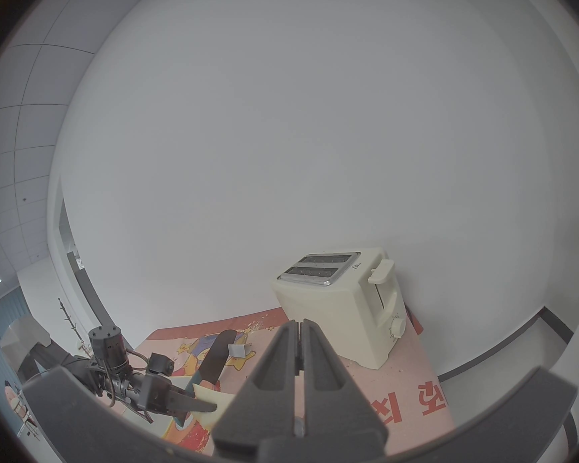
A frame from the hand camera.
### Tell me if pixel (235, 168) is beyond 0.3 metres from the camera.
yes

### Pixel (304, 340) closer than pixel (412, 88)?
yes

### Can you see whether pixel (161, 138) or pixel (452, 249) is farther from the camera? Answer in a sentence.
Pixel (161, 138) lies farther out.

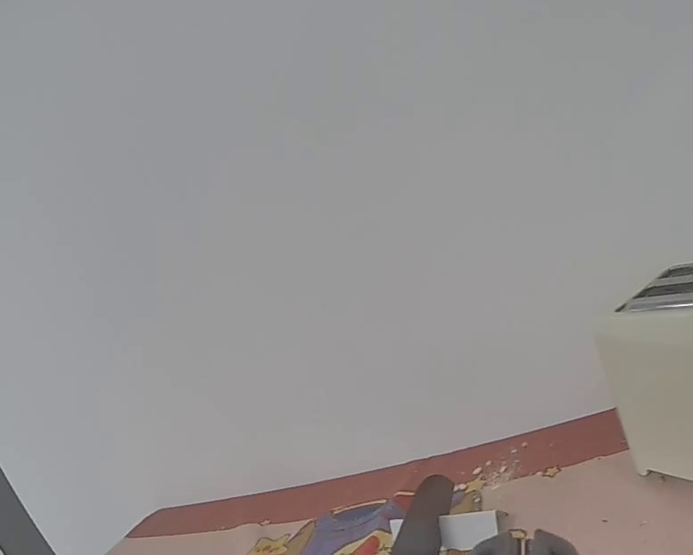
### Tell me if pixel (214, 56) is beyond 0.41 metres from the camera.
yes

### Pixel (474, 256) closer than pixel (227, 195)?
yes

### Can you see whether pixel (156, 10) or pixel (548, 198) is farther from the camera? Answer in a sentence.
Pixel (156, 10) lies farther out.

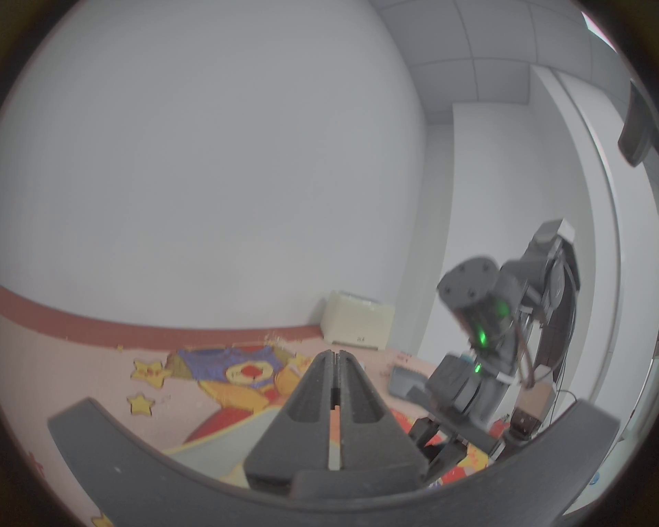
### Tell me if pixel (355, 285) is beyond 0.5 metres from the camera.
yes

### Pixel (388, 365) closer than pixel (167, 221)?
no

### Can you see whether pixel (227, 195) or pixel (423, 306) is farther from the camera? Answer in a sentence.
Pixel (423, 306) lies farther out.

